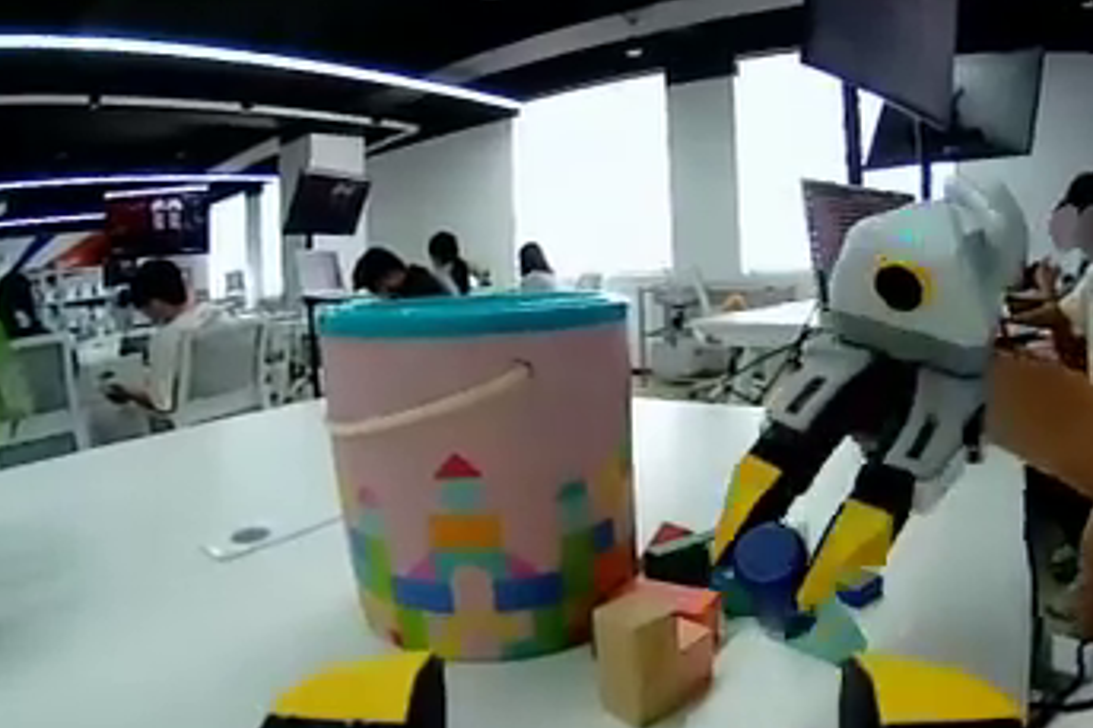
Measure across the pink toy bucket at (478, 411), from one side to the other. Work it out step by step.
True span ≈ 17.1 cm
Edge pixels: (340, 487), (629, 467)
Apparent span = √((629 - 340)² + (487 - 467)²) = 290 px
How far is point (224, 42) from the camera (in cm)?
316.9
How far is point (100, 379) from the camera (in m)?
2.25
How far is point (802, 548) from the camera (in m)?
0.24
